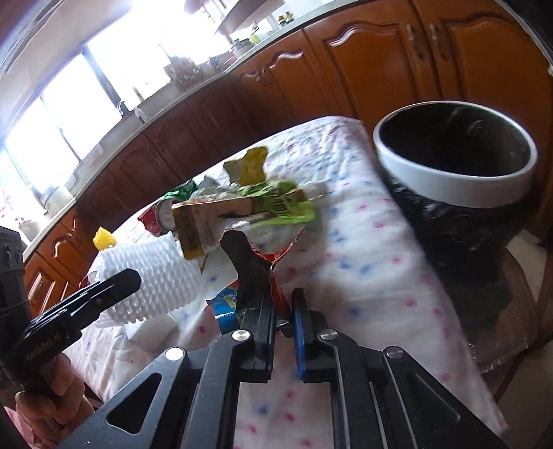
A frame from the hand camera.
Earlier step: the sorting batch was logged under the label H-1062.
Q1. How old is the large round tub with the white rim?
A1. The photo can't show how old the tub is, so I can't tell.

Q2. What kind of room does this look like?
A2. A kitchen with wooden cabinets.

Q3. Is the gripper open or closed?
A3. It looks closed, or nearly so.

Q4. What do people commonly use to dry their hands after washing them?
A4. A towel.

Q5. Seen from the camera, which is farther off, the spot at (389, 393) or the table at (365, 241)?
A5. The table at (365, 241) is more distant.

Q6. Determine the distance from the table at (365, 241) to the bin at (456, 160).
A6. approx 230 mm

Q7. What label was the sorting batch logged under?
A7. The sorting batch was logged under the label H-1062.

